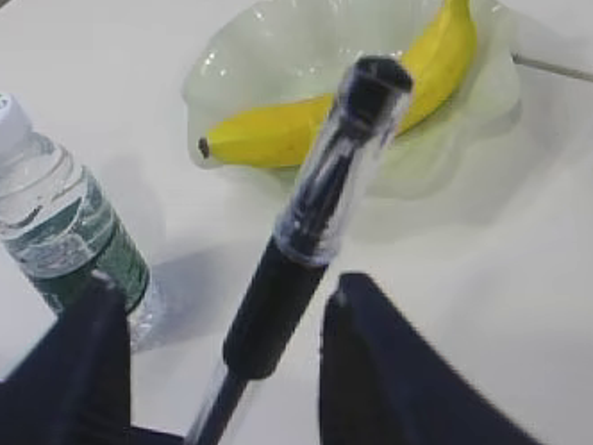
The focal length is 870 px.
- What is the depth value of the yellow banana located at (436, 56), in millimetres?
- 556 millimetres.
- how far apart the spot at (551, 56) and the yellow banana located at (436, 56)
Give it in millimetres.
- It's about 93 millimetres.
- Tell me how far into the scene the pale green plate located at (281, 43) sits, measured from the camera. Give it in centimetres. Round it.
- 63 centimetres or so.
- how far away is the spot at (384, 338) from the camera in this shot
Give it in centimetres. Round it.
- Approximately 10 centimetres.
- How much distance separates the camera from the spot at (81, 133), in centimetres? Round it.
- It's 68 centimetres away.
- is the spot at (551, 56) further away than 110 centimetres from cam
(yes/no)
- no
